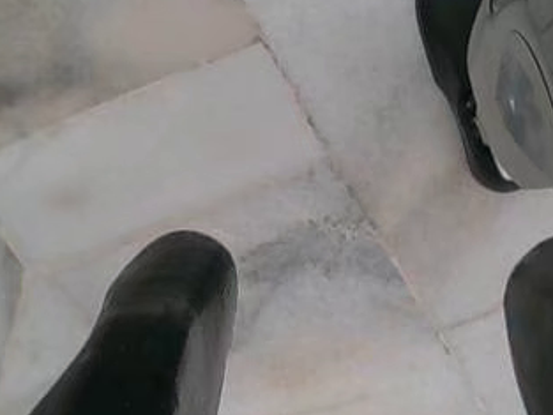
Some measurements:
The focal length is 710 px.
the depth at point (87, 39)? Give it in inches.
23.2 in, roughly.
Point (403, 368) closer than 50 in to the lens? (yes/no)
Yes.
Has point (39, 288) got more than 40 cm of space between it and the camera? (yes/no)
Yes.
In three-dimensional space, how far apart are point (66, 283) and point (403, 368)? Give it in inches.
Somewhere around 12.0 in.
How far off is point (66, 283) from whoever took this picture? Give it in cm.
The depth is 63.5 cm.
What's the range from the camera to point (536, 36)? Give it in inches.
It's about 9.6 in away.
